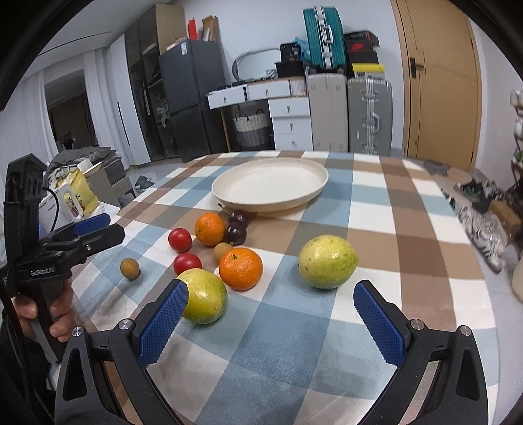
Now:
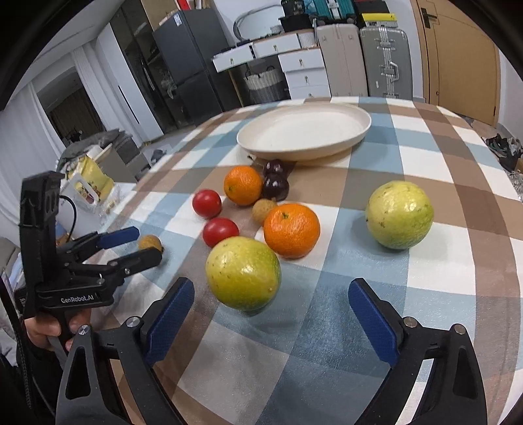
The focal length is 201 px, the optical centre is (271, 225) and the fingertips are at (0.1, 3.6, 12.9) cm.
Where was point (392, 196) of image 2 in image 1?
[316, 247]
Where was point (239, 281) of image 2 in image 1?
[194, 299]
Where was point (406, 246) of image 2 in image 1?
[329, 286]
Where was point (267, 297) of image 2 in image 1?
[213, 313]
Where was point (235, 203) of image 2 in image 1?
[202, 242]
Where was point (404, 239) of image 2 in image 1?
[324, 280]
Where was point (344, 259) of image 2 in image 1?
[280, 294]
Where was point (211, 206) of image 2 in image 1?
[183, 242]
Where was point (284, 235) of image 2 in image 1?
[232, 272]
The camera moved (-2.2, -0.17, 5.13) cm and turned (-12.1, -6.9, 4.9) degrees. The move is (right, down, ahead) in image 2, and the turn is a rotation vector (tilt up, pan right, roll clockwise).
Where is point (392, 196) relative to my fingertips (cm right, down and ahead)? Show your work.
Match in image 1: (316, 247)
Lens distortion: too large to triangulate
Depth by eye ≈ 12.1 cm
Right of the camera ≈ 8.5 cm
Down from the camera ≈ -2.0 cm
Offset = (right, down, depth) - fingertips = (8.5, -2.0, 12.1) - (0.1, 3.6, 12.9) = (8.4, -5.6, -0.8) cm
Between the fingers? no
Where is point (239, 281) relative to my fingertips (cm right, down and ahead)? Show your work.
Match in image 1: (194, 299)
Lens distortion: too large to triangulate
Depth by eye ≈ 11.8 cm
Right of the camera = (x - centre x) × depth / focal length = (239 - 271) × 11.8 / 201 = -1.9 cm
Down from the camera = (y - centre y) × depth / focal length = (281 - 225) × 11.8 / 201 = 3.3 cm
Offset = (right, down, depth) - fingertips = (-1.9, 3.3, 11.8) - (0.1, 3.6, 12.9) = (-2.0, -0.3, -1.1) cm
Between the fingers? maybe
